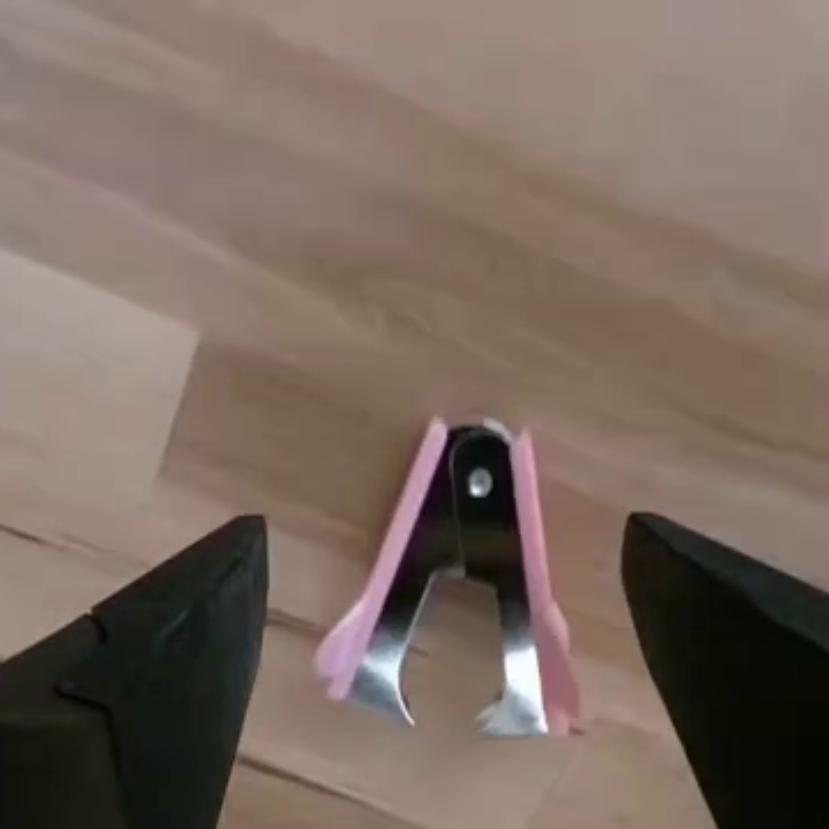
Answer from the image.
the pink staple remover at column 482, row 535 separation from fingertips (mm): 31
